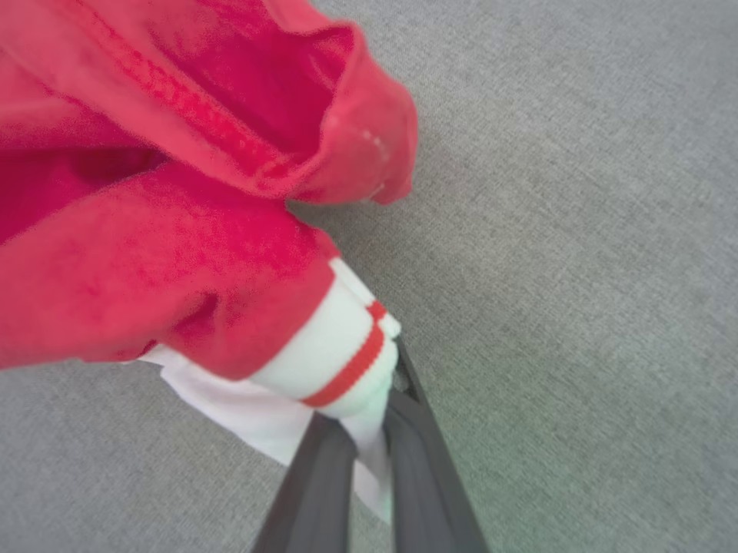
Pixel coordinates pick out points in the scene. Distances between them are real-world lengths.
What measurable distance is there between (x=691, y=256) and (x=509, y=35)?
118 mm

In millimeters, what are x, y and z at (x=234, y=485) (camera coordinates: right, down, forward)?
(-48, 74, 133)

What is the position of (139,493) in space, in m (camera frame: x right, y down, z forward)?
(-0.085, 0.080, 0.138)

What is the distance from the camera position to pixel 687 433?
12.2cm

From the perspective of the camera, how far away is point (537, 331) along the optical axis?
132 mm

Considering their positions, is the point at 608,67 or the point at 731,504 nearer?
the point at 731,504

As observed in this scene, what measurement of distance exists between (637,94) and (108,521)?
270mm

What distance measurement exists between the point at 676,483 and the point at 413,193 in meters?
0.131

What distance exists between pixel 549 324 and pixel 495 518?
0.066 m

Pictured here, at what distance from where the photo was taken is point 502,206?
0.144 m

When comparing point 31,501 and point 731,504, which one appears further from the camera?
point 31,501

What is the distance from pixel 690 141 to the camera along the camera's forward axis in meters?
0.150

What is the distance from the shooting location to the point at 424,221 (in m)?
0.144

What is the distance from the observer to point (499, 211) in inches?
5.64

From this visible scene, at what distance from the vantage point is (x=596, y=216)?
0.464 feet

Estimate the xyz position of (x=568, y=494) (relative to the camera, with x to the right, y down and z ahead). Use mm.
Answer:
(64, 70, 120)

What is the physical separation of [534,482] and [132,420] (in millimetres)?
145

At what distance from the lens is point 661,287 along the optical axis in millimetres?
133

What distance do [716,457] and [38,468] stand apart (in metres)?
0.248

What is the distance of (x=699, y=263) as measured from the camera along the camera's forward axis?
13.5 cm
